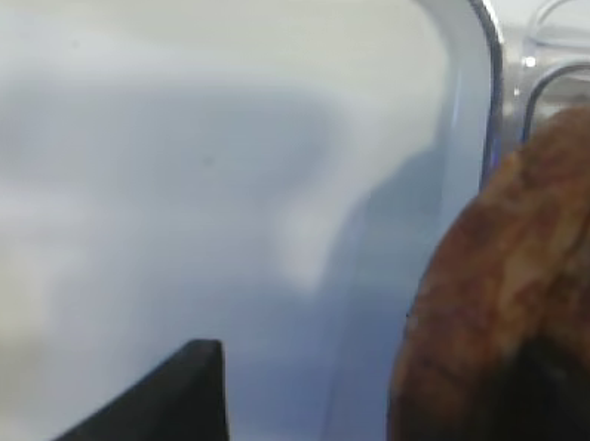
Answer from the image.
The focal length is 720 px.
Give the two-axis move, ignoring depth, that centers the gripper on the end patty at (484, 357). [millimeters]
Right 17 mm / up 12 mm

